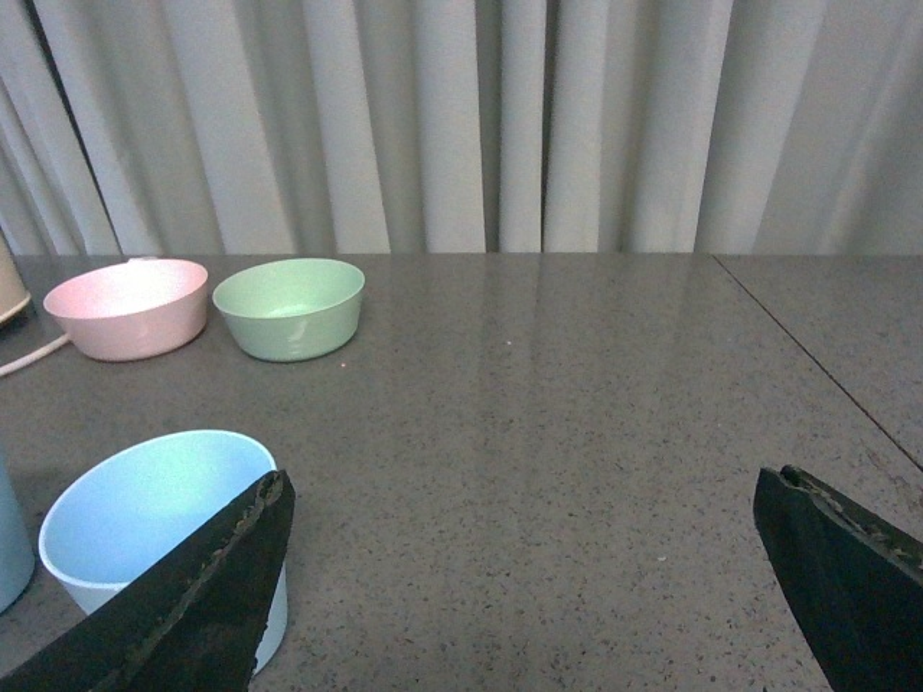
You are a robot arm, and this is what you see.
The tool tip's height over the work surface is 6.2 in.
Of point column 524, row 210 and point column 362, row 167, point column 362, row 167 is higher.
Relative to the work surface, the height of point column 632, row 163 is 3.5 in.
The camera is 9.0 in above the work surface.
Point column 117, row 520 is 2.2 in above the work surface.
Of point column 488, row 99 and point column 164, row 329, point column 164, row 329 is lower.
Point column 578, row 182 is 3.0 in above the work surface.
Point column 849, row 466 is 0.0 in above the work surface.
